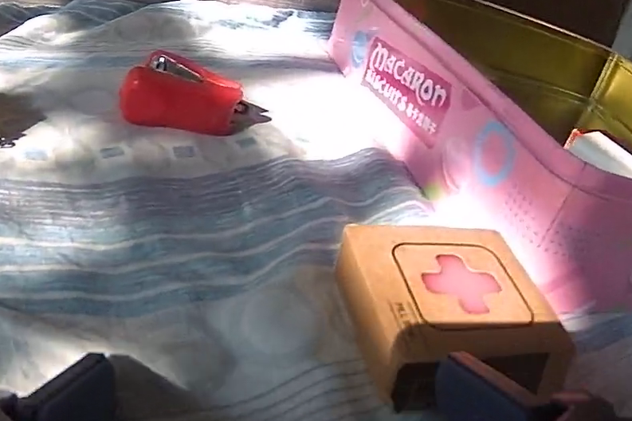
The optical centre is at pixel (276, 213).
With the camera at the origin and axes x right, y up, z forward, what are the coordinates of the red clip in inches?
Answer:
(-2.0, 2.4, 10.6)
